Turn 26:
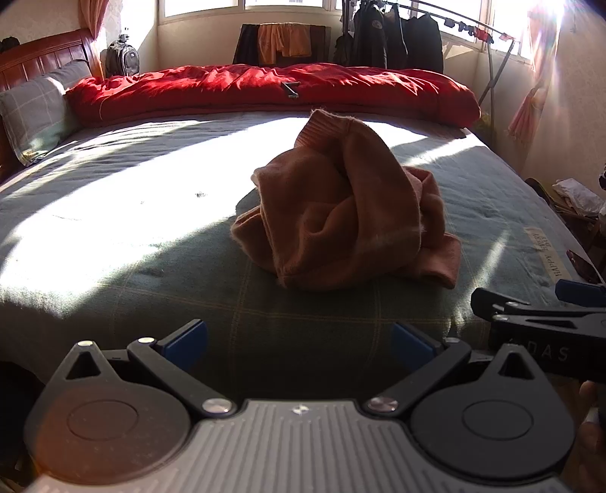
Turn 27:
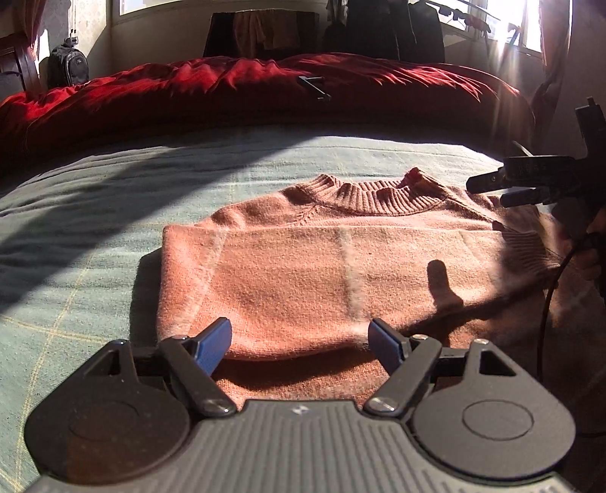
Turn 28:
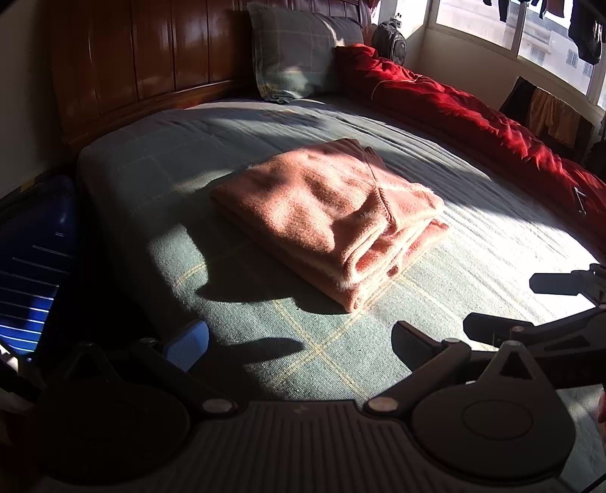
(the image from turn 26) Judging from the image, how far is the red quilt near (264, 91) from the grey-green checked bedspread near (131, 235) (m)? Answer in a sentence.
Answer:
The estimated distance from the grey-green checked bedspread near (131, 235) to the red quilt near (264, 91) is 0.738 m.
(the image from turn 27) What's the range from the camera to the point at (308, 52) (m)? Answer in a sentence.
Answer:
By my estimate, the point at (308, 52) is 1.356 m from the camera.
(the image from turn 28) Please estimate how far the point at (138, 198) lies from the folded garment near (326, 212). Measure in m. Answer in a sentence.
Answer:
The direct distance between the point at (138, 198) and the folded garment near (326, 212) works out to 0.290 m.
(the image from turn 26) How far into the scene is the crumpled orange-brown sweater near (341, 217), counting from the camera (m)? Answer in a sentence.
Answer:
The distance from the camera to the crumpled orange-brown sweater near (341, 217) comes out to 0.259 m.
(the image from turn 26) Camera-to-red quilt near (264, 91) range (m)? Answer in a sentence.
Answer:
The red quilt near (264, 91) lies at roughly 0.863 m from the camera.
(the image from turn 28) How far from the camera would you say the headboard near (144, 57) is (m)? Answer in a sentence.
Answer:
The picture puts the headboard near (144, 57) at a depth of 0.545 m.
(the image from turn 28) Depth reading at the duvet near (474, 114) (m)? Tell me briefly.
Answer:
The scene depth at the duvet near (474, 114) is 0.738 m.
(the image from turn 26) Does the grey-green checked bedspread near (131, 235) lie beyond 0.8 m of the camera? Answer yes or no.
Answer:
no
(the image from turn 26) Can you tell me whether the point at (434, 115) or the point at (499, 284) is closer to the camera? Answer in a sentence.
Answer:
Between the point at (434, 115) and the point at (499, 284), the one closer to the camera is the point at (499, 284).
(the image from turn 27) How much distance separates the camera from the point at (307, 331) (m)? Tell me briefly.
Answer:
The point at (307, 331) is at a depth of 0.180 m.
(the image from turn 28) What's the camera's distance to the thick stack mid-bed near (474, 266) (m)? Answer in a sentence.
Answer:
The z-distance from the camera to the thick stack mid-bed near (474, 266) is 0.352 m.
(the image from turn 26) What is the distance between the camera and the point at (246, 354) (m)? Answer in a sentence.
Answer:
The distance from the camera to the point at (246, 354) comes out to 0.285 m.
